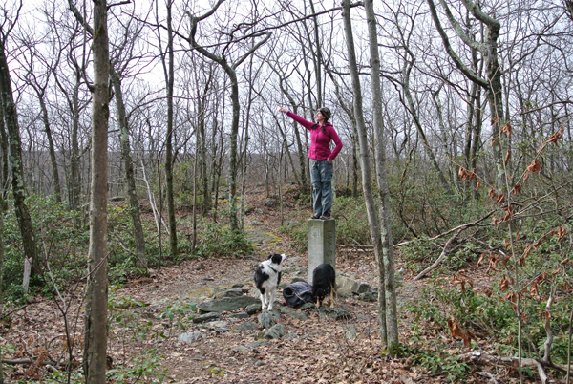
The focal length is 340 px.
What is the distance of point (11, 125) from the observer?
273 inches

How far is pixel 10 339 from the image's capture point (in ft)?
14.5

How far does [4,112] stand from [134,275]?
14.6ft

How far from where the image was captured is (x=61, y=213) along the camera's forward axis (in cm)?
815

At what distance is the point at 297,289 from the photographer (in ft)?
20.8

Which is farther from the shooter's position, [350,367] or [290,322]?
[290,322]

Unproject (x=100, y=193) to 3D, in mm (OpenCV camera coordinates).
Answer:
(-1181, 9, 2182)

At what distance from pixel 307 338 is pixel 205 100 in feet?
26.0

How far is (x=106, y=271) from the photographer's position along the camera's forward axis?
7.42 feet

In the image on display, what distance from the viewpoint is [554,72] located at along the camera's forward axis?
16.2 m

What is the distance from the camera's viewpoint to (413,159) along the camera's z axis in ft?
31.6

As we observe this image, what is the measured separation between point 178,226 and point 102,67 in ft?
41.0

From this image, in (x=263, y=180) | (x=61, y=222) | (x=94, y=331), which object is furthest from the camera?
(x=263, y=180)

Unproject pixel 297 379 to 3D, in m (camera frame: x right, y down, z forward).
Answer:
(0.12, 2.05, 3.75)

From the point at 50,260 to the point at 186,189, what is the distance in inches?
473

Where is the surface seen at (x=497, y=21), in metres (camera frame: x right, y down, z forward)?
(4.36, -3.53, 7.10)

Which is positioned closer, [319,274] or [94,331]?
[94,331]

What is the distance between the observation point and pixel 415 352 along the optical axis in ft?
12.2

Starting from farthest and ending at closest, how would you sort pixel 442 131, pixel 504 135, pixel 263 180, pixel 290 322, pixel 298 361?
pixel 263 180
pixel 442 131
pixel 504 135
pixel 290 322
pixel 298 361

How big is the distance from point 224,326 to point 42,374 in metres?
2.59

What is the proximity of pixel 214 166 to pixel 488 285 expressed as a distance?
50.8ft

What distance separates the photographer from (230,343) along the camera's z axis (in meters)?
4.81

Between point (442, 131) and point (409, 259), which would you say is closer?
point (409, 259)
